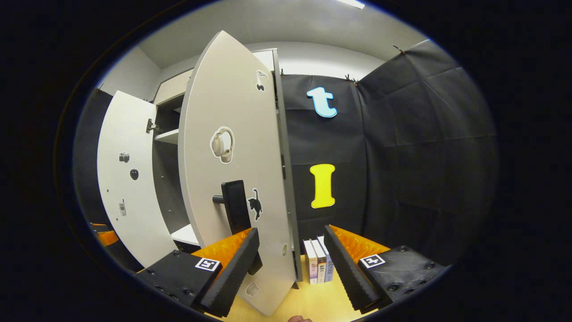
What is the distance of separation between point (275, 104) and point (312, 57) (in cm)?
119.4

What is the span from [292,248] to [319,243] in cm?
24.2

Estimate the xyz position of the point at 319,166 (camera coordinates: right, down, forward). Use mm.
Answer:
(211, 16, 910)

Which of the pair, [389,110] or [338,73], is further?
[338,73]

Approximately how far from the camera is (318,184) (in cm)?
90.6

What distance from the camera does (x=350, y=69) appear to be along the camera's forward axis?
3.304ft

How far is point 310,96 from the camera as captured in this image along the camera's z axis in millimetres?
928

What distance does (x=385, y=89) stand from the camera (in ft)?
2.163

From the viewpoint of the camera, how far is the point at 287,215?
34.6 centimetres

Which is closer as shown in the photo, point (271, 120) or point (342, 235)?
point (342, 235)

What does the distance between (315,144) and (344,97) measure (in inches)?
21.03

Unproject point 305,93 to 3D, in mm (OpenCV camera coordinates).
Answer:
(134, -588, 929)

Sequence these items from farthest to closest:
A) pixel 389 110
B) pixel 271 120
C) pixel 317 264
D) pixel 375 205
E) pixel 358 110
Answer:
pixel 358 110 > pixel 375 205 > pixel 389 110 > pixel 317 264 > pixel 271 120

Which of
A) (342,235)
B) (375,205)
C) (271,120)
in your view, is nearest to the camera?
(342,235)

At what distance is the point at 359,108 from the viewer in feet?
3.150

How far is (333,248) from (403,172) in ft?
2.718

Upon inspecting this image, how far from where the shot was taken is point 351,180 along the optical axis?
927 millimetres

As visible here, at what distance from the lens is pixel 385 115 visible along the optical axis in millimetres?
726

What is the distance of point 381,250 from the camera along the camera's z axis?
0.228 ft

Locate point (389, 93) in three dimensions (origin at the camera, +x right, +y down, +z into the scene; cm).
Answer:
(66.4, -51.9, 63.9)

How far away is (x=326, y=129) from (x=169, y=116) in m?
0.928

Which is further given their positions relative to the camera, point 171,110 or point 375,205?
point 375,205

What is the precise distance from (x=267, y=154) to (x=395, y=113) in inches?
33.76
